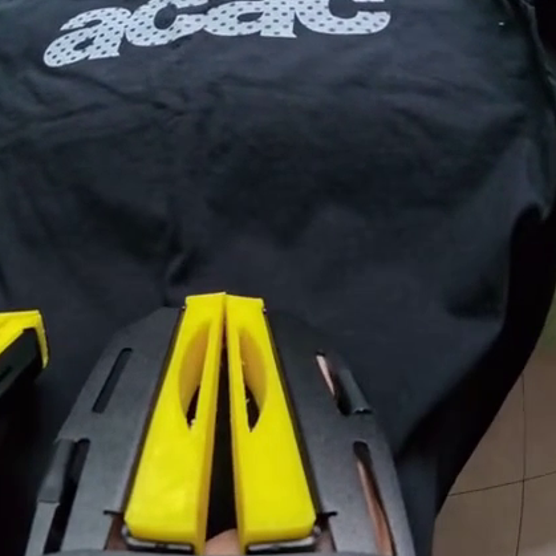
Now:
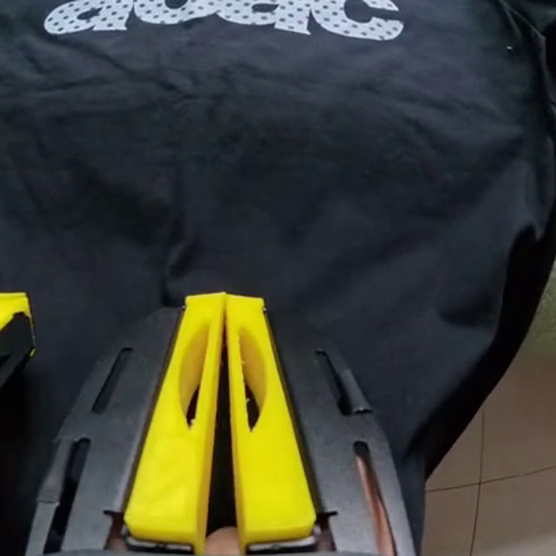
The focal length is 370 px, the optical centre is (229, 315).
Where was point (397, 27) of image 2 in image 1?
[384, 18]
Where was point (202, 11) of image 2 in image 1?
[189, 28]
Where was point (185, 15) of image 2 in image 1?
[173, 34]
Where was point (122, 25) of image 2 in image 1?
[115, 52]
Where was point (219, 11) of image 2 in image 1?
[206, 26]
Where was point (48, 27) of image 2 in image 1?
[47, 60]
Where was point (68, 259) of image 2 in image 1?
[77, 278]
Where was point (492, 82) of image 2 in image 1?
[487, 61]
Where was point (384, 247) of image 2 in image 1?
[380, 242]
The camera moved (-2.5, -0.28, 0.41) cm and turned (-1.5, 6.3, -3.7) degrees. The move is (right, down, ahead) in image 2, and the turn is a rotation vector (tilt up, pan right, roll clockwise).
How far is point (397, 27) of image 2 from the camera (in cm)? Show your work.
In image 1: (384, 18)
Lens distortion: too large to triangulate
Estimated depth ≈ 25.1 cm
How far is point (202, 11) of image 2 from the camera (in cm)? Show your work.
In image 1: (189, 28)
Lens distortion: too large to triangulate
Estimated depth ≈ 25.7 cm
